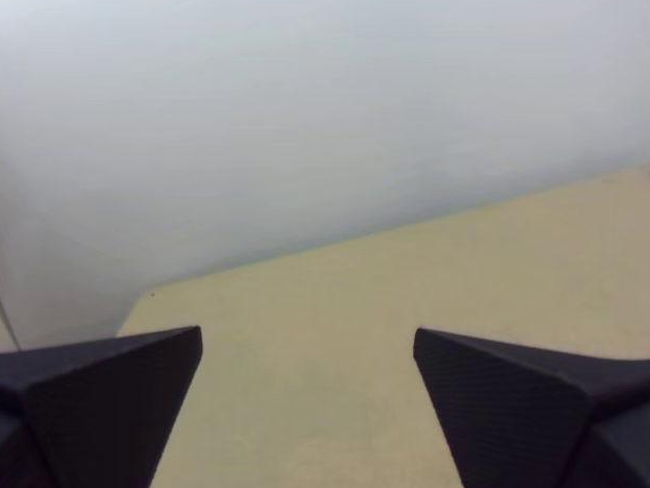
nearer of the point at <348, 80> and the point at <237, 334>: the point at <237, 334>
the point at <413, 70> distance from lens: 54.3 centimeters
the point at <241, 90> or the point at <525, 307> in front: the point at <525, 307>
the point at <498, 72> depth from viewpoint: 56.7 centimeters
